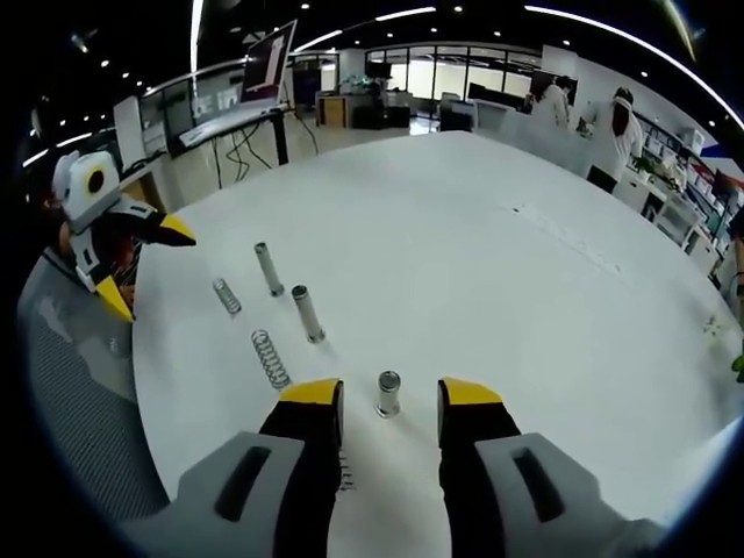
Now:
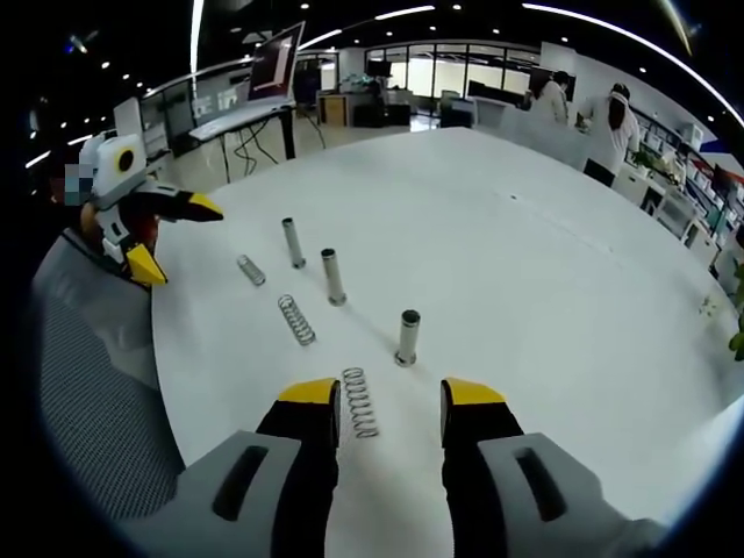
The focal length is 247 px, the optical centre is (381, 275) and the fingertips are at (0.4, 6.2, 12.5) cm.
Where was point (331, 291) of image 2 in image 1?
[307, 328]
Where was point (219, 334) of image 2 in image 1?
[193, 366]
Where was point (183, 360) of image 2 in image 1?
[160, 387]
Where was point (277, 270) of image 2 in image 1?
[254, 297]
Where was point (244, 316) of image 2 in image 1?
[218, 349]
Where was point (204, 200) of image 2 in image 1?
[175, 223]
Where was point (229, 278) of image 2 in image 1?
[205, 302]
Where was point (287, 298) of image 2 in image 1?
[262, 333]
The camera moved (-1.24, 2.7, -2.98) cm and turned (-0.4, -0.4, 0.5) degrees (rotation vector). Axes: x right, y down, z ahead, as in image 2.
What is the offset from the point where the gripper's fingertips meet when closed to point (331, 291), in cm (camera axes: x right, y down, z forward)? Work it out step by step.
Same point in image 1: (307, 328)
Lens distortion: small
Corrected for the turn = (307, 328) rotated by (0.4, 0.4, -0.5) degrees = (309, 327)
Parallax in y = 327 - 291 = 36 px
Pixels from centre = 327 - 275 = 52 px
Depth = (focal length * move down - pixels from centre * move ahead) / parallax = (247 * 2.7 - 52 * (-2.98)) / 36 = (666.9 - (-154.96)) / 36 = 821.86 / 36 = 22.8 cm
Right of the camera = (x - centre x) * depth / focal length = (331 - 381) * 22.8 / 247 = -4.6 cm
Down from the camera = (y - centre y) * depth / focal length = (291 - 275) * 22.8 / 247 = 1.5 cm
From the fingertips = (right, down, depth) - fingertips = (-4.6, 1.5, 22.8) - (0.4, 6.2, 12.5) = (-5.0, -4.7, 10.3) cm
Would closing now pinch that exact spot? no
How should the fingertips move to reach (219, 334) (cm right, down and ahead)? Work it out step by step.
Same point in image 1: (193, 366)
Lens distortion: too large to triangulate
Estimated depth ≈ 19.9 cm
Right of the camera ≈ -15.9 cm
Down from the camera ≈ 5.7 cm
From the fingertips = (right, down, depth) - fingertips = (-15.9, 5.7, 19.9) - (0.4, 6.2, 12.5) = (-16.3, -0.5, 7.4) cm
Would closing now pinch that exact spot? no
